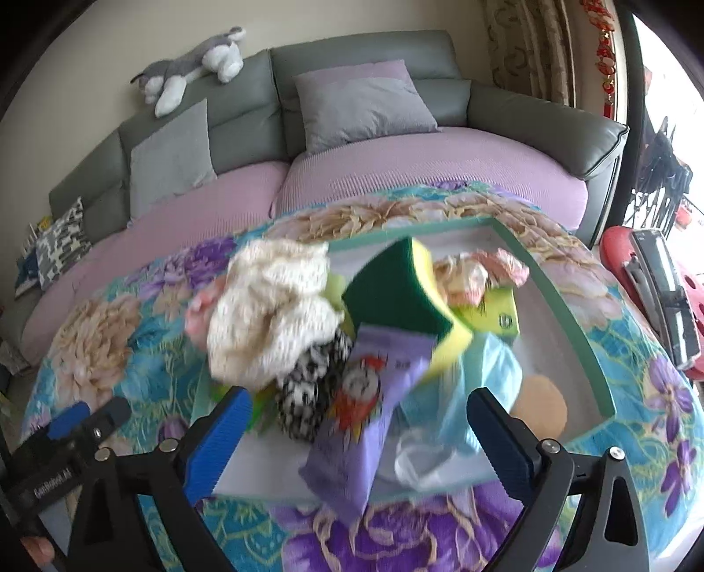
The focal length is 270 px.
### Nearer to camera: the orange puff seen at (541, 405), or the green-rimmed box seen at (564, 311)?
The orange puff

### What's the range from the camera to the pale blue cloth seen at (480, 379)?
5.2 inches

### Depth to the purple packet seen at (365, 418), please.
4.5 inches

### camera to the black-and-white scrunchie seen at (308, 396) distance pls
5.8 inches

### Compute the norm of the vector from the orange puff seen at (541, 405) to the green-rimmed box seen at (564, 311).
3.1 inches

